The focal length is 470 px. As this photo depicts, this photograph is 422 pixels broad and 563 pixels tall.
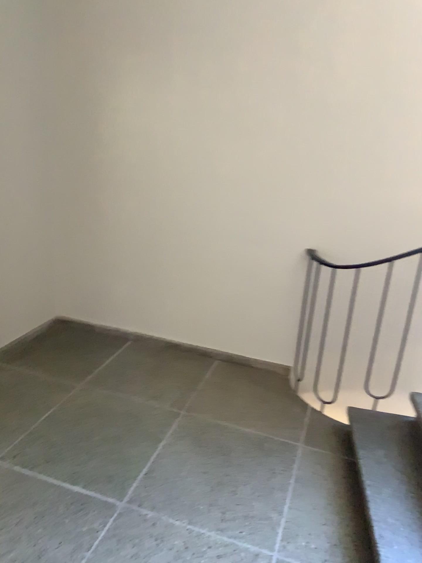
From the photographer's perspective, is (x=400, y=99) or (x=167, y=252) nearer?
(x=400, y=99)

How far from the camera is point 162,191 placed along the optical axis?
3.11 meters

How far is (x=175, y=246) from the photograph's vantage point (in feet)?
10.5

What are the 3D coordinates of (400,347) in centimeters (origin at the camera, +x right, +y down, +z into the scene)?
(112, 43, 275)

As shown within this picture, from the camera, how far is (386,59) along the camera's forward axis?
8.19ft

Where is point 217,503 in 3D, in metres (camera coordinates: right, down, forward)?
(0.03, 1.01, 2.06)

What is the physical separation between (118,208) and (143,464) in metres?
1.72

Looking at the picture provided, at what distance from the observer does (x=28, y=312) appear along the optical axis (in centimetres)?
333

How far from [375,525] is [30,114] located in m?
2.96

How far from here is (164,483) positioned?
2150 mm

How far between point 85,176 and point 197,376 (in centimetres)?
158

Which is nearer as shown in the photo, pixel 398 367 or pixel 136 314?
pixel 398 367

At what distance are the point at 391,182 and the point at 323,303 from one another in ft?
2.75

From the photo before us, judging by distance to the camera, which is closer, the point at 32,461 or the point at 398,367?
the point at 32,461

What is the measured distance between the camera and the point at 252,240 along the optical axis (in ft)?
9.90

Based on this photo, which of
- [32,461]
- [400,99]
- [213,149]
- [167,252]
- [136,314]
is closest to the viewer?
[32,461]

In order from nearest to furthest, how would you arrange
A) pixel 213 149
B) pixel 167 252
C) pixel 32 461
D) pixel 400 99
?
pixel 32 461, pixel 400 99, pixel 213 149, pixel 167 252

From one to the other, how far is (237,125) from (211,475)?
6.46ft

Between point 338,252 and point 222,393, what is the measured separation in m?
1.13

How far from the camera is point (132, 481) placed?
2146 mm

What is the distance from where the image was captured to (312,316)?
302 centimetres

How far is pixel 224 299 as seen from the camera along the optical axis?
10.5 feet

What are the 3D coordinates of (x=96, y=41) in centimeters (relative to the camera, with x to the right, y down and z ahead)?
(-72, -148, 296)
